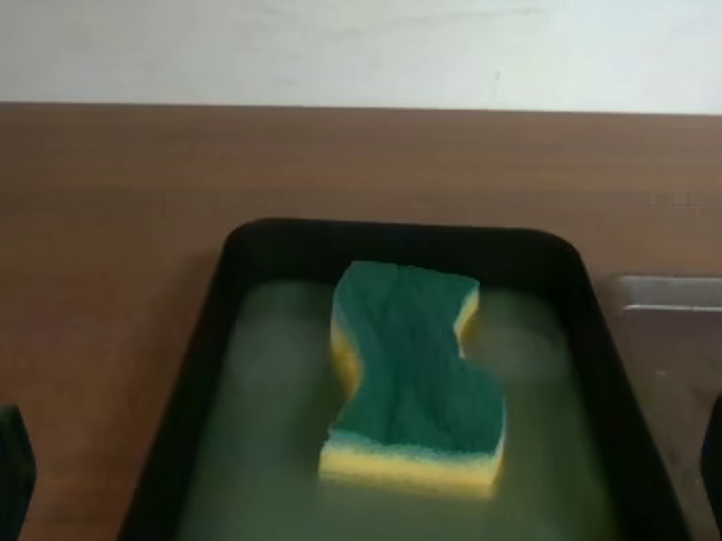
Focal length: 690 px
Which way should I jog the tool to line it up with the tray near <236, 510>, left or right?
Left
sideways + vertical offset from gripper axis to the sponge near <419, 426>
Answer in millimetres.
Right by 20 mm, down by 132 mm
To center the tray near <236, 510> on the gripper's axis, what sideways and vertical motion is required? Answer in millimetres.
Left by 51 mm, down by 152 mm
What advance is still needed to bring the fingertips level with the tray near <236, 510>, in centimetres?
11 cm
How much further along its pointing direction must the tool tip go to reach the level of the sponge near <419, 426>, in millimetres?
136 mm
